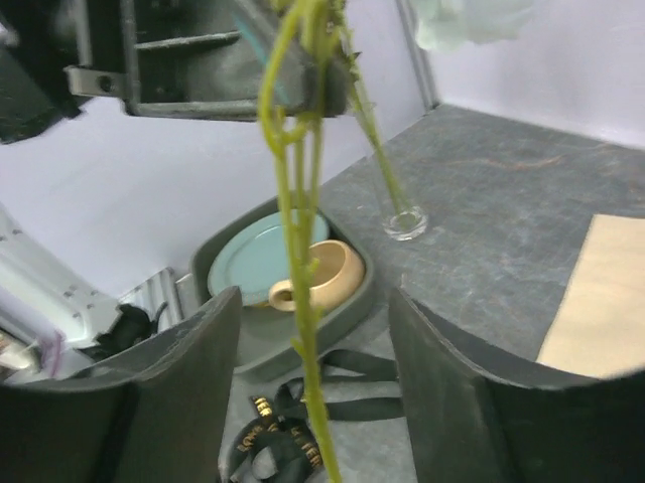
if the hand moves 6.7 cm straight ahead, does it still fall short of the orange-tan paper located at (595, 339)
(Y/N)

Y

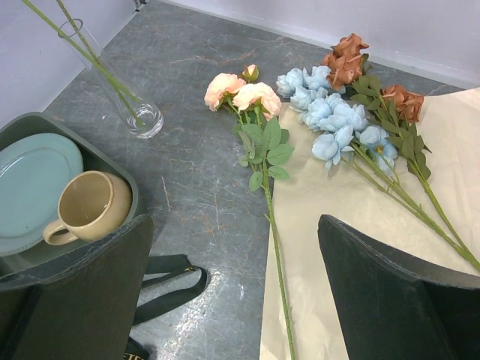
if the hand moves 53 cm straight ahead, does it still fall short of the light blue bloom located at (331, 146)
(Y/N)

N

